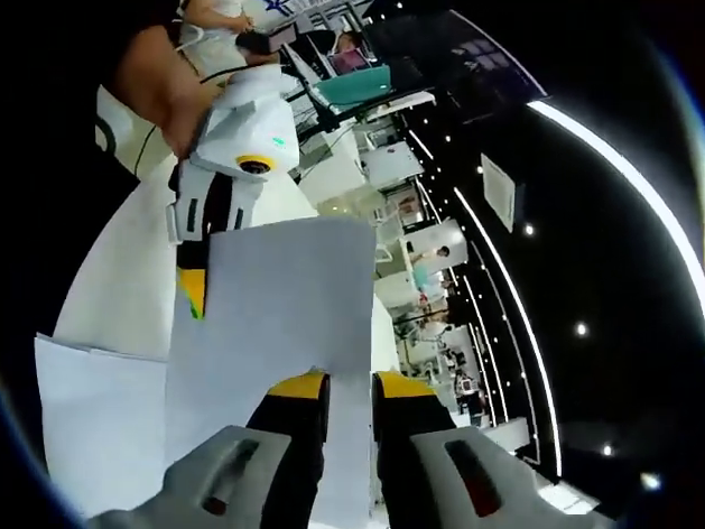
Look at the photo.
From the point at (x=473, y=391) to the flat sheet seen at (x=286, y=296) it is 6.3 m.
The camera depth at the point at (x=397, y=128) is 5.1 m.
Given the point at (x=509, y=196) and the flat sheet seen at (x=286, y=296), the farther one from the lens is the point at (x=509, y=196).
Comparing how far the point at (x=473, y=391) and the point at (x=418, y=388) are from the camera, the farther is the point at (x=473, y=391).
Between the point at (x=527, y=239) and the point at (x=167, y=262), the more distant from the lens is the point at (x=527, y=239).
The camera depth at the point at (x=266, y=198) is 0.5 m.
The distance separating the point at (x=418, y=388) and the point at (x=397, y=128) is roughly 6.2 m.
Going straight from the point at (x=167, y=262) to the point at (x=527, y=239) covers 4.1 m.
